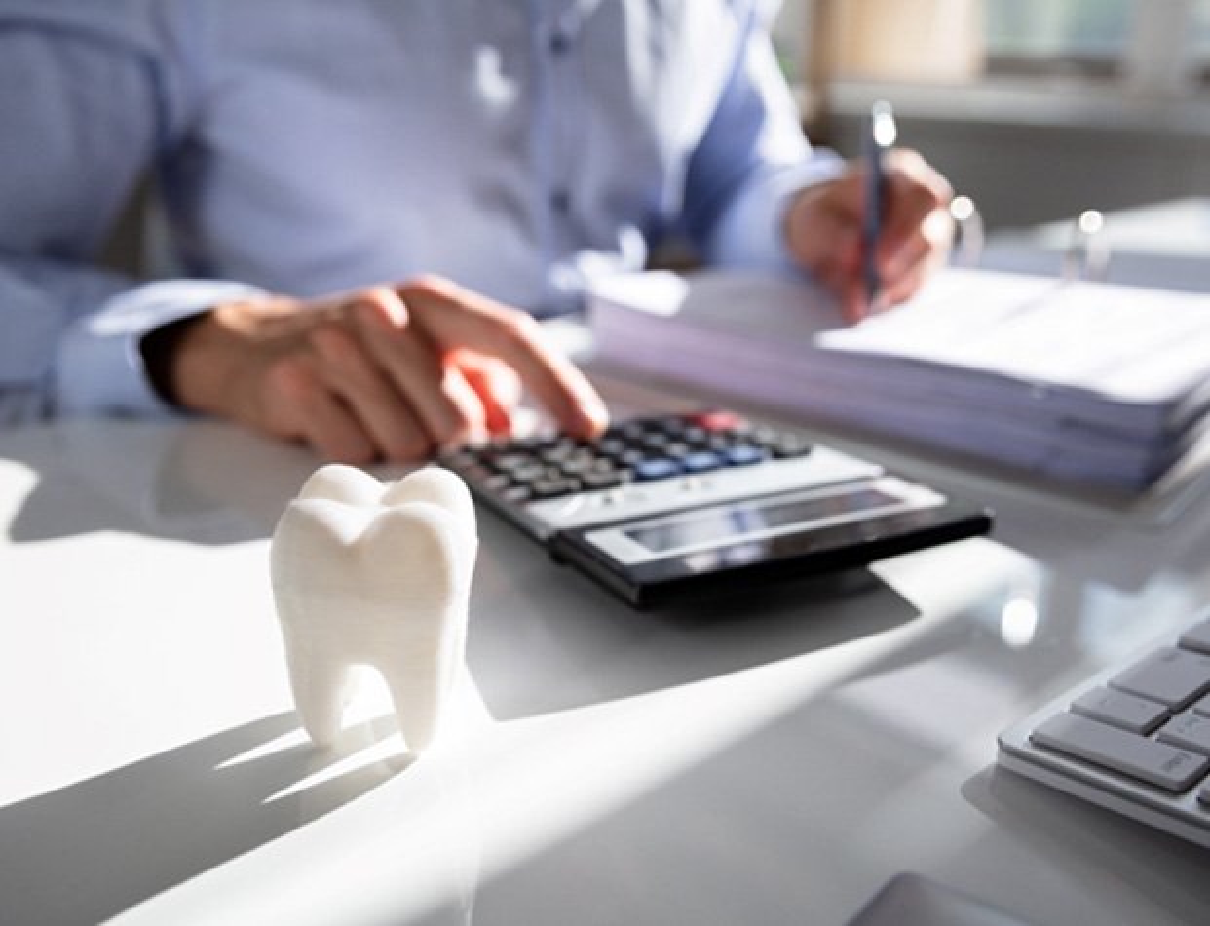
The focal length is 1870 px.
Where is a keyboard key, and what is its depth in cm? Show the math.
Location: (1121, 710)
Opposite edges: (1076, 700), (1166, 718)
Span in the image = √((1166 − 1076)² + (718 − 700)²) = 92 px
Real span ≈ 1.7 cm
Distance = focal length × real span / span in the image = 1870 × 1.7 / 92 = 34.6 cm
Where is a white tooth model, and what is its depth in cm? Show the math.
Location: (375, 593)
Opposite edges: (332, 743), (380, 484)
Span in the image = √((380 − 332)² + (743 − 484)²) = 263 px
Real span ≈ 4.7 cm
Distance = focal length × real span / span in the image = 1870 × 4.7 / 263 = 33.4 cm
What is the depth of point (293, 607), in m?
0.34
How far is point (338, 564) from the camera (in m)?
0.33
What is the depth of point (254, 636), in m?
0.39
